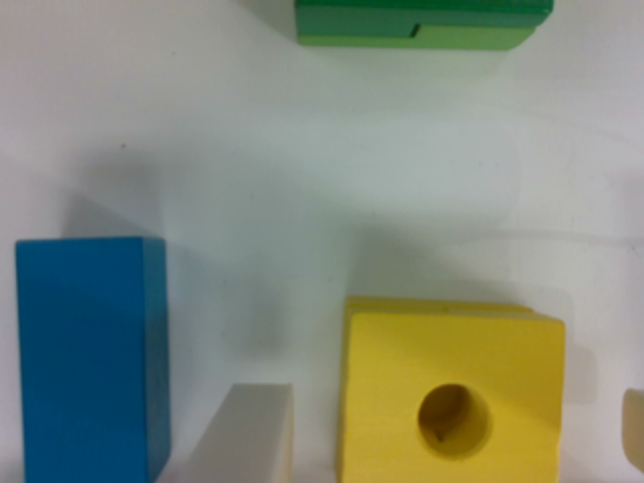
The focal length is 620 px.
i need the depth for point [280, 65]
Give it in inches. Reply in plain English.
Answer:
Seen from the camera, point [280, 65] lies at a depth of 7 inches.
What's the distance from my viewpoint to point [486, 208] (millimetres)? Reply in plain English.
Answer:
Along the camera's viewing axis, point [486, 208] is 173 millimetres out.
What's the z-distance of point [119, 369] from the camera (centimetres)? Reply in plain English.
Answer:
In this image, the depth of point [119, 369] is roughly 14 centimetres.
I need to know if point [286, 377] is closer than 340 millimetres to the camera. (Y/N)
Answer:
Y
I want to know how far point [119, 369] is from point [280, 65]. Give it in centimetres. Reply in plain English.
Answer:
The 3D distance between point [119, 369] and point [280, 65] comes to 9 centimetres.
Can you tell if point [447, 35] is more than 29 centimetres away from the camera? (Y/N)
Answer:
N
